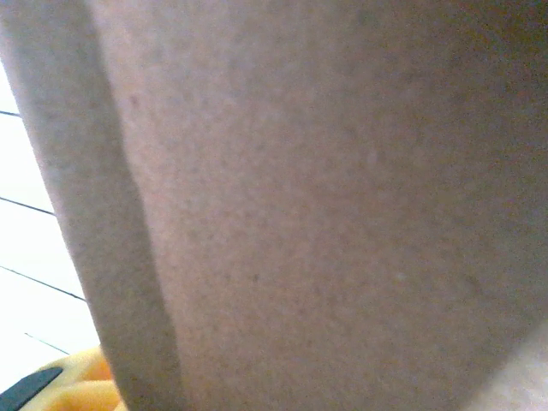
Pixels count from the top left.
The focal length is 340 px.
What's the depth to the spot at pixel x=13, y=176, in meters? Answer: Its depth is about 0.366 meters.
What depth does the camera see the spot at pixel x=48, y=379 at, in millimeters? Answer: About 60 millimeters from the camera.
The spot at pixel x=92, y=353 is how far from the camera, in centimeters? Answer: I'd estimate 6.9 centimeters.
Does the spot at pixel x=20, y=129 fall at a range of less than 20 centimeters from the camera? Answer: no
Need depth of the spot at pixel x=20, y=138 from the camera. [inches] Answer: About 13.5 inches from the camera.
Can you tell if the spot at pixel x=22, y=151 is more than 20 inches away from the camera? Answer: no
